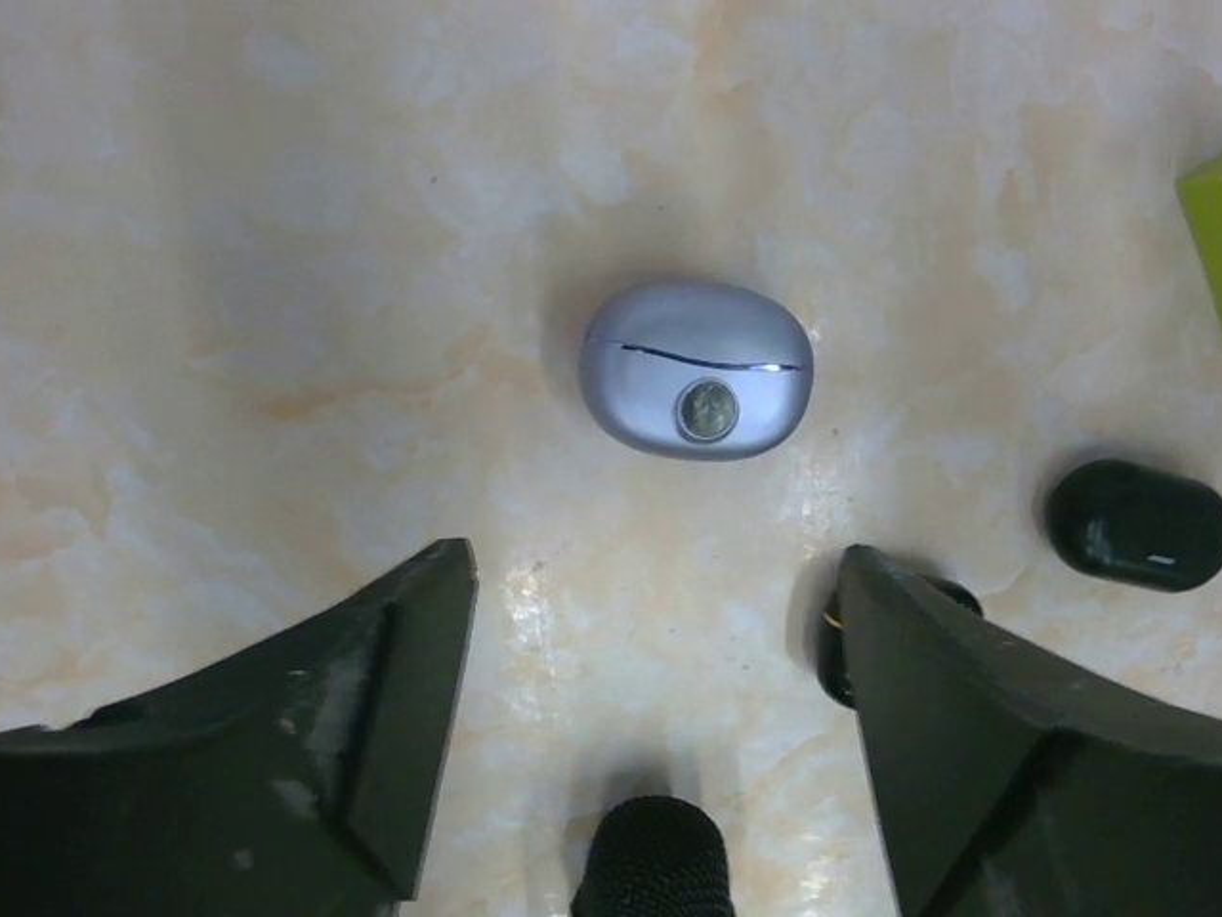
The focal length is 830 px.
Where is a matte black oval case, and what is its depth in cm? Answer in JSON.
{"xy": [1138, 520], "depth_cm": 25.8}
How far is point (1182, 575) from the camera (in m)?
0.267
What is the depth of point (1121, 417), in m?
0.276
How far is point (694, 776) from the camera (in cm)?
27.1
